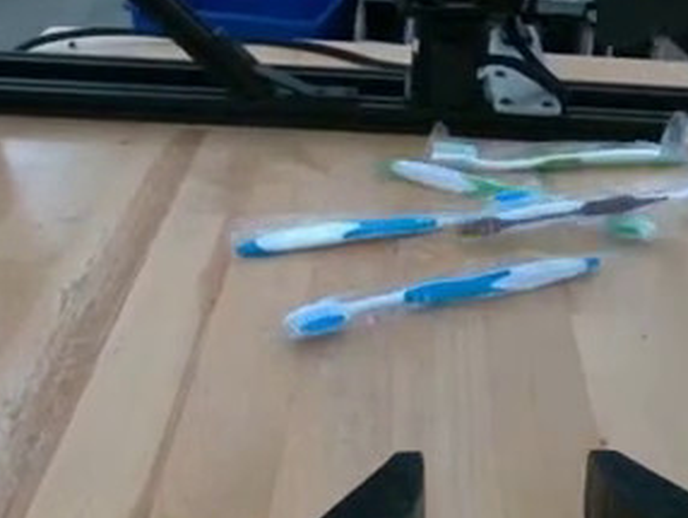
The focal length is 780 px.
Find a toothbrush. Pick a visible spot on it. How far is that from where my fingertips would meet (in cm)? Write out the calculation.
Where the fingertips would meet: at (502, 480), depth ≈ 10.9 cm
Toothbrush: at (330, 316), depth ≈ 39.6 cm
Ahead = object depth − fingertip depth = 39.6 − 10.9 = 28.7 cm
Right of the fingertips ≈ -5.9 cm
Down from the fingertips ≈ -3.4 cm
Total distance = √(ahead² + right² + down²) = √(28.7² + (-5.9)² + (-3.4)²) = 29.5 cm
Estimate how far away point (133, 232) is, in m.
0.453
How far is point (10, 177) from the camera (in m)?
0.495
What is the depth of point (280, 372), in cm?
37.0
